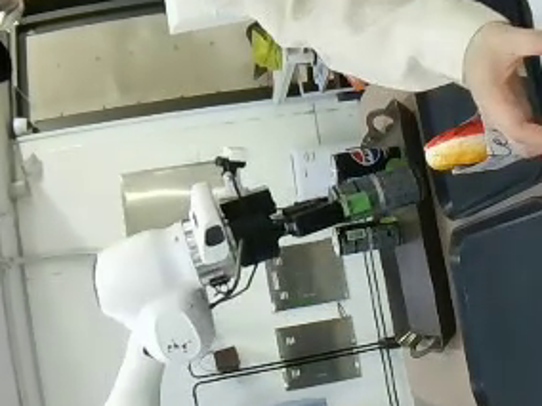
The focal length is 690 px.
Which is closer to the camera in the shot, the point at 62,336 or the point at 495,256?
the point at 495,256

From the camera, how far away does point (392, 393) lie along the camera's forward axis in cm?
472.7

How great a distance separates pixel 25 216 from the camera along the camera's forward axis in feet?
15.49

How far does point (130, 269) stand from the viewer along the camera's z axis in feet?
2.68

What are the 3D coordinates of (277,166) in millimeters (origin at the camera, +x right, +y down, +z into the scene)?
(44, -257, 4891)

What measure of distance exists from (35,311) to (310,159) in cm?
221.9

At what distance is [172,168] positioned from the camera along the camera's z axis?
190.80 inches

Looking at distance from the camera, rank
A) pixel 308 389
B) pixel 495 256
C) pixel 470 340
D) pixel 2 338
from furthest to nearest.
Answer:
pixel 308 389 > pixel 2 338 > pixel 470 340 > pixel 495 256

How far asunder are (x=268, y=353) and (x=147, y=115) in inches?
74.57

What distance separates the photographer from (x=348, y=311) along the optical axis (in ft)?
15.79

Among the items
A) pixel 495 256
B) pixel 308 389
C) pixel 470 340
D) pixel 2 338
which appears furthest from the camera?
pixel 308 389

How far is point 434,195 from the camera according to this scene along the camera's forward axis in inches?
39.16

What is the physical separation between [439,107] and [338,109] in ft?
13.50

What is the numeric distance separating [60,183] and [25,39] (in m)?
1.13

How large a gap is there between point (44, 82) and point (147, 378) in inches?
172.74

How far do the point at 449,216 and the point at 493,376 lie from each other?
226mm

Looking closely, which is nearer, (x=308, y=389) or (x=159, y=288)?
(x=159, y=288)

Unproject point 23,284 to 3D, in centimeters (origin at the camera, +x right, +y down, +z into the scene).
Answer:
(-171.0, 53.6, 453.4)

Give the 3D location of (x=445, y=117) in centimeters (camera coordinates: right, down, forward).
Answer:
(22.8, -11.5, 88.5)

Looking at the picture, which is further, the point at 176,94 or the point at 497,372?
the point at 176,94

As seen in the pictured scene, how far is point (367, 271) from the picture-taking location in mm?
4855

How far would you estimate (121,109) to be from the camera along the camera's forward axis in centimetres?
487.1

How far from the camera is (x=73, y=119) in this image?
4.83 meters
